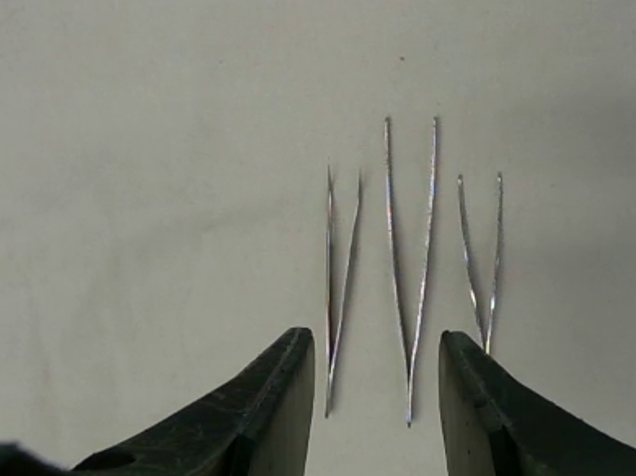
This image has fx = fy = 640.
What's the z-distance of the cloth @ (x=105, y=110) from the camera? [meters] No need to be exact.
0.31 meters.
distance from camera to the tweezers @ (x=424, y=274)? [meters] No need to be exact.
0.28 meters.
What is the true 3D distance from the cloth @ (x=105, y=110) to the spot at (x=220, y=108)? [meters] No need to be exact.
0.06 meters.
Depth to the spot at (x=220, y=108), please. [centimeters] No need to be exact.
29 centimeters.
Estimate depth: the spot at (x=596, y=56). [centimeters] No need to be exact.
25 centimeters.
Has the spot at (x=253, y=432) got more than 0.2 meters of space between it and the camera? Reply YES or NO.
NO.
